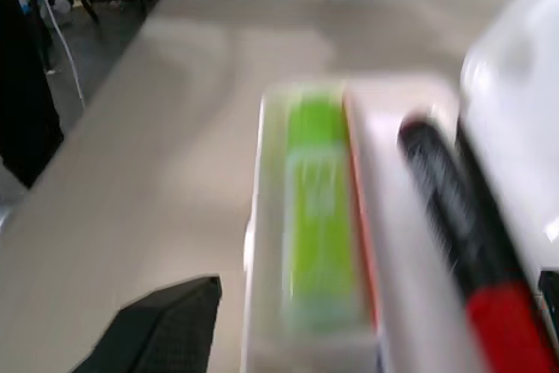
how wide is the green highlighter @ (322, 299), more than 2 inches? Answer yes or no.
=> no
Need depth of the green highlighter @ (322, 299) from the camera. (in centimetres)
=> approx. 13.9 centimetres
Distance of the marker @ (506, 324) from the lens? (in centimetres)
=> approx. 12.4 centimetres
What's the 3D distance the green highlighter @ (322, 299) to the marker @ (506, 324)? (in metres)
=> approx. 0.051 metres
